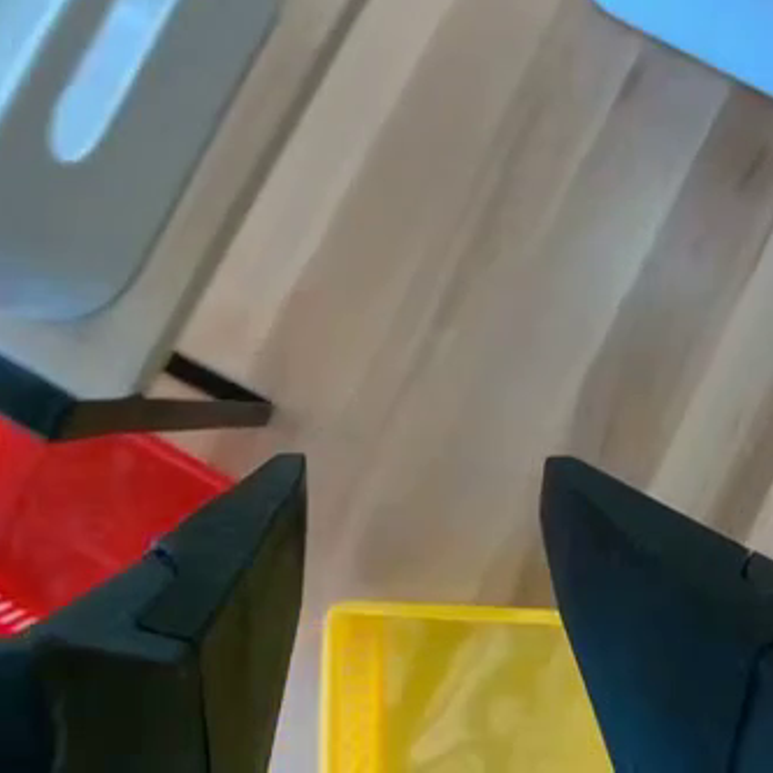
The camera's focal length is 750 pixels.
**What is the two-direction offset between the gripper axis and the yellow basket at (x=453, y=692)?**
The alignment correction needed for the yellow basket at (x=453, y=692) in the gripper frame is 0.024 metres right and 0.184 metres down.

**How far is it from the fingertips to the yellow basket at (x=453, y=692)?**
The gap from the gripper tips to the yellow basket at (x=453, y=692) is around 0.240 metres.

